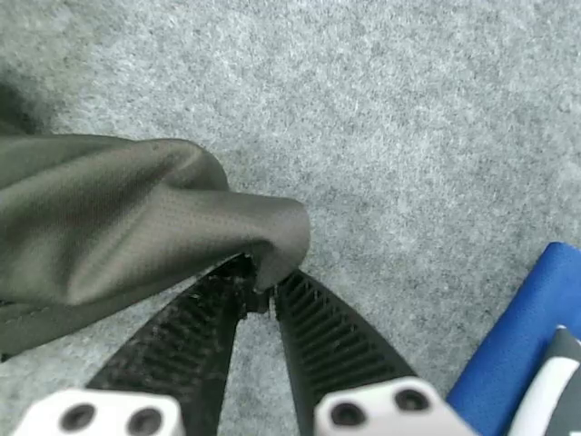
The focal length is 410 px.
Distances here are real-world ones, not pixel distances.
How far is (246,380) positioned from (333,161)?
0.273ft

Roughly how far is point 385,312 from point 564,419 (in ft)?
0.19

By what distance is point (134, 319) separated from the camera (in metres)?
0.14

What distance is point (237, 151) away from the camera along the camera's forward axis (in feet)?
0.48

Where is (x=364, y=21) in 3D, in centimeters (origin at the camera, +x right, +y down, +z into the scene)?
(2.9, -7.1, 15.4)

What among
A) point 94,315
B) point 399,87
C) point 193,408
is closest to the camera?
point 193,408

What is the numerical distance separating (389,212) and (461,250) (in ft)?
0.10

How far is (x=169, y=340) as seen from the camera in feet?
0.31

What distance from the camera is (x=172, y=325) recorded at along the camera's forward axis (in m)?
0.10

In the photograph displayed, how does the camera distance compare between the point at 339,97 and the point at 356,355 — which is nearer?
the point at 356,355

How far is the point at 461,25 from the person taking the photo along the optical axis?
157 millimetres

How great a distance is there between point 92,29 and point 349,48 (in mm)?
91

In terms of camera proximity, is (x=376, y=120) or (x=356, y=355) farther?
(x=376, y=120)

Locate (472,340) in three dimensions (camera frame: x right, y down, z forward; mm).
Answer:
(69, 47, 153)

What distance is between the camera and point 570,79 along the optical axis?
0.16 m

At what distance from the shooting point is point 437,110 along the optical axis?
155 mm

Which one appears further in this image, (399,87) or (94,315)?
(399,87)

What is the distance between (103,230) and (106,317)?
3.5 cm

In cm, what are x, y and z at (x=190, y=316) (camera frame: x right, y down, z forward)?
(-2.3, 2.6, 10.2)

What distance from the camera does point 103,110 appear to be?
142 mm

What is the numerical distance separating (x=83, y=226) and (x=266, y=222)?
53 mm

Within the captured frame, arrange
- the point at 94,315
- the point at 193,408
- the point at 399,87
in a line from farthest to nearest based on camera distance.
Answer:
the point at 399,87 → the point at 94,315 → the point at 193,408

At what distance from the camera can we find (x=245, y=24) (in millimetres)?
149
